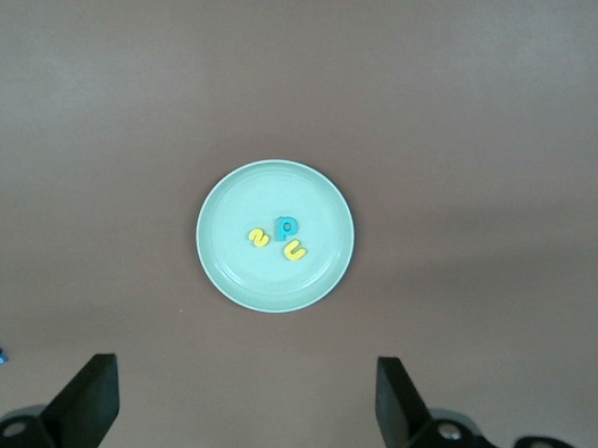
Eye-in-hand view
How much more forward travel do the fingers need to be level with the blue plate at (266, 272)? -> 413 mm
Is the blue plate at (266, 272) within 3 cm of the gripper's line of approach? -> No
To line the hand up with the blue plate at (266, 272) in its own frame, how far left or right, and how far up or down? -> Left by 4 mm, then down by 75 mm
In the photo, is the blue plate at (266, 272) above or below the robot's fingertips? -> Above
